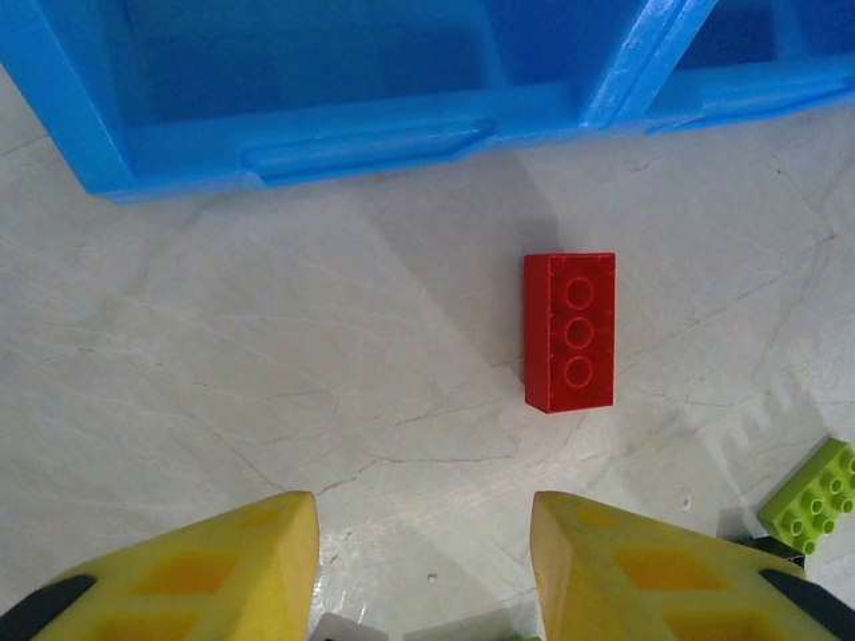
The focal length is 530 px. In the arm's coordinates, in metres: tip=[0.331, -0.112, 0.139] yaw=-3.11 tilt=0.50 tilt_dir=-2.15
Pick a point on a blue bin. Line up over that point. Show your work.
Blue bin: at (162, 96)
Where the gripper would land: (331, 396)
Offset right in the image ≈ -0.058 m
Offset up in the image ≈ 0.109 m
Image right, in the arm's axes = (cos(yaw), sin(yaw)) = (cos(-3.11), sin(-3.11)) = (-1.000, -0.032)
Image up, in the arm's axes = (-sin(yaw), cos(yaw)) = (0.032, -1.000)
Move = offset right · image right + offset up · image up = -0.058 · (-1.000, -0.032) + 0.109 · (0.032, -1.000) = (0.061, -0.107) m
New position = tip + move = (0.331, -0.112) + (0.061, -0.107) = (0.392, -0.219) m
Length of the move = √(0.061² + (-0.107)²) = 0.123 m
Lined up already (within 0.02 m)? 0.123 ≥ 0.02, so no
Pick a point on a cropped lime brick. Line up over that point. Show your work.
Cropped lime brick: at (806, 508)
Where the gripper would land: (331, 396)
Offset right in the image ≈ 0.248 m
Offset up in the image ≈ -0.075 m
Image right, in the arm's axes = (cos(yaw), sin(yaw)) = (cos(-3.11), sin(-3.11)) = (-1.000, -0.032)
Image up, in the arm's axes = (-sin(yaw), cos(yaw)) = (0.032, -1.000)
Move = offset right · image right + offset up · image up = 0.248 · (-1.000, -0.032) + (-0.075) · (0.032, -1.000) = (-0.250, 0.067) m
New position = tip + move = (0.331, -0.112) + (-0.250, 0.067) = (0.081, -0.045) m
Length of the move = √((-0.250)² + 0.067²) = 0.259 m
Lined up already (within 0.02 m)? 0.259 ≥ 0.02, so no
